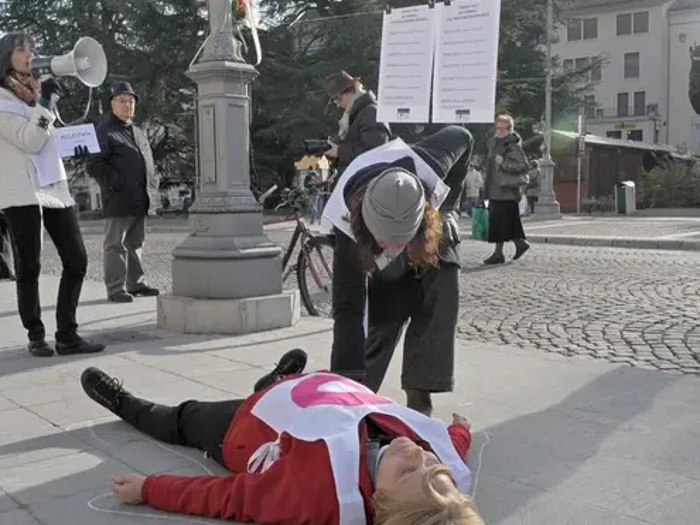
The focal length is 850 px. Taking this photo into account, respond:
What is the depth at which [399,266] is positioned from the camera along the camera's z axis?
11.5ft

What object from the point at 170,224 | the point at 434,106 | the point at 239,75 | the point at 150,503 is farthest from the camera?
the point at 170,224

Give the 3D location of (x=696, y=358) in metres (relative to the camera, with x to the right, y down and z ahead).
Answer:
(2.13, 0.59, 5.15)

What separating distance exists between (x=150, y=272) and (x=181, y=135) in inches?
1068

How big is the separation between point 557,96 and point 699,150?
2903cm

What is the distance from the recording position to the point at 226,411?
340 centimetres

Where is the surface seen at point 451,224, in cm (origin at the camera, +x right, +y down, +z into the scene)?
(44, -16, 364)

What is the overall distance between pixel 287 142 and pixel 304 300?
2704cm

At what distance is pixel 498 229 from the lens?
11.2m

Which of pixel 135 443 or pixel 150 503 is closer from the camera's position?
pixel 150 503

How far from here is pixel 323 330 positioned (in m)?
6.37

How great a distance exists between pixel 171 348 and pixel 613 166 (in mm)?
30128

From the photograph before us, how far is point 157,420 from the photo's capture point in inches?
146

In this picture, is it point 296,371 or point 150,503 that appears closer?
point 150,503

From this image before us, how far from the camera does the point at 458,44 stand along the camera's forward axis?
4.61m

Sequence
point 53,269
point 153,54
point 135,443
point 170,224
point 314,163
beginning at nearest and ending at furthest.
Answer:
point 135,443
point 314,163
point 53,269
point 170,224
point 153,54

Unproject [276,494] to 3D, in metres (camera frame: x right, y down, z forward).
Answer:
(-0.22, 0.69, 2.53)

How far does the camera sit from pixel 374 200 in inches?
113

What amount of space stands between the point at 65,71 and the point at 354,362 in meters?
3.28

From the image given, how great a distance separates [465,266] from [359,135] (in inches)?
187

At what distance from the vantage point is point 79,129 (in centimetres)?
765

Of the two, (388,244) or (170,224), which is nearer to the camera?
(388,244)

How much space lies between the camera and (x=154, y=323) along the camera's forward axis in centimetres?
682
